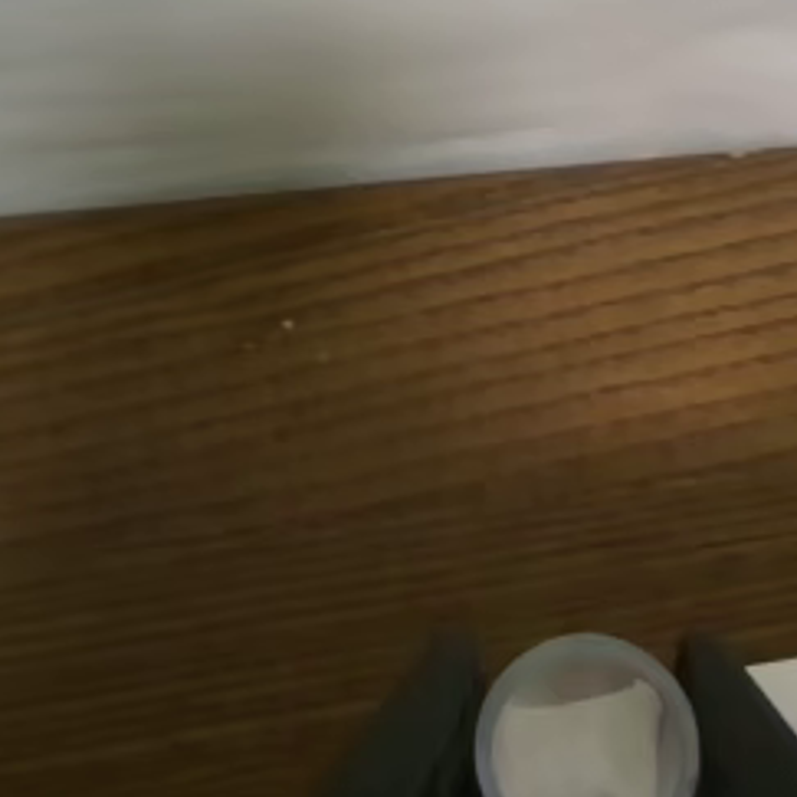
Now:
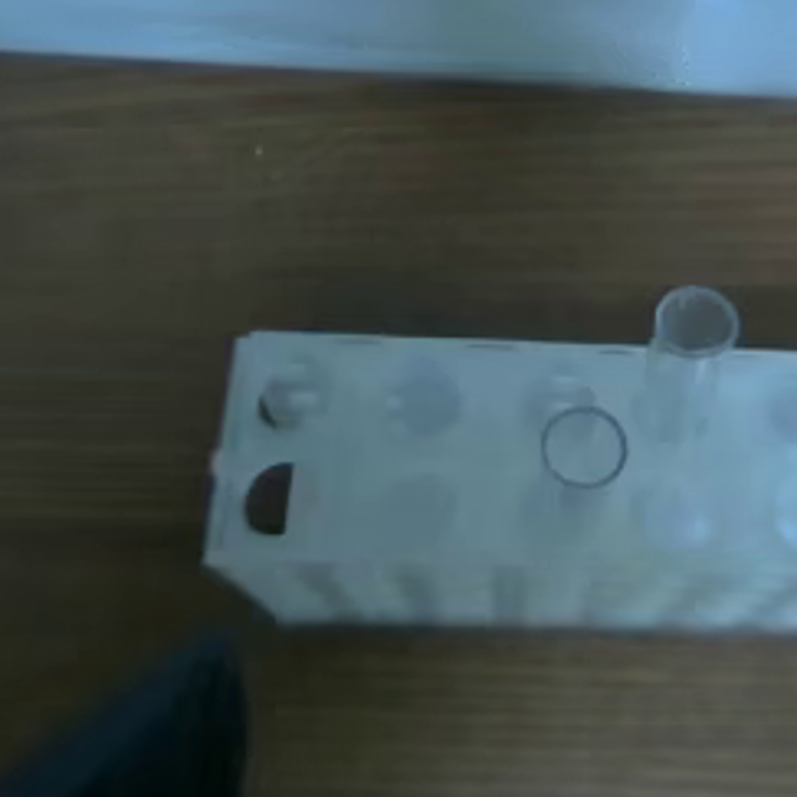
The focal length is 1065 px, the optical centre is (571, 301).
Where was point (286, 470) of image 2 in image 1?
out of view
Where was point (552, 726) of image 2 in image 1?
out of view
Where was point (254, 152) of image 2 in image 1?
[283, 323]
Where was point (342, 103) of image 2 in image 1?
[400, 228]
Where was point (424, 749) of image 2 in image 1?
out of view
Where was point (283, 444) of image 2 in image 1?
out of view
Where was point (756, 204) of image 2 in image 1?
out of view
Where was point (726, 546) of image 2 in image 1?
out of view
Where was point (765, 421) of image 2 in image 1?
out of view
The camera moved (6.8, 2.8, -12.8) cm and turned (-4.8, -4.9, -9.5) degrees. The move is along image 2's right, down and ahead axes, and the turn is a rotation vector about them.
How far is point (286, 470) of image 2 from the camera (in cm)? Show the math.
Same point in image 1: out of view, so can't triangulate
Estimated depth ~ 24.2 cm
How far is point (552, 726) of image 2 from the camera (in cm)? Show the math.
Same point in image 1: out of view, so can't triangulate
Estimated depth ~ 30.0 cm
